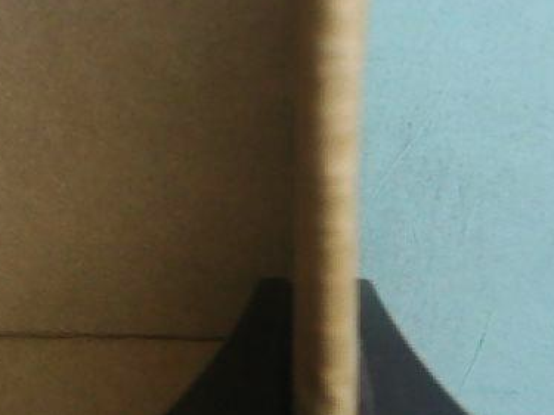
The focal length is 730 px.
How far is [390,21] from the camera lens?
36.2 cm

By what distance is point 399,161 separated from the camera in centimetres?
35.0

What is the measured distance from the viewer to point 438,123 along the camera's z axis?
35.5cm

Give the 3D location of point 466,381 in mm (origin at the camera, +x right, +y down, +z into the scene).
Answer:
(85, 78, 335)

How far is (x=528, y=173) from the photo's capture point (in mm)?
353

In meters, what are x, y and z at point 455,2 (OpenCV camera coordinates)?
(0.092, -0.106, 0.367)

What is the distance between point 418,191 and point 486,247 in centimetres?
4.1

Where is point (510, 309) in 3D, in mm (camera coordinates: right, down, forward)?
(108, 47, 341)

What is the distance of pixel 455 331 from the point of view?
33.8cm

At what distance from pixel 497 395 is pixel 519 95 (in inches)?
5.68

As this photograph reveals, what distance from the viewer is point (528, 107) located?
1.179 ft

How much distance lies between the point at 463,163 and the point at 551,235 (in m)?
0.054

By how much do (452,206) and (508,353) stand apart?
0.071 meters

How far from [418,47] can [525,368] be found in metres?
0.160

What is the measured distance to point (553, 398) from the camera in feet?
1.101

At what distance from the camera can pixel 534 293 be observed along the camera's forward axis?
343mm

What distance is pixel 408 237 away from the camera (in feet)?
1.128

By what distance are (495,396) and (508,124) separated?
12.8cm
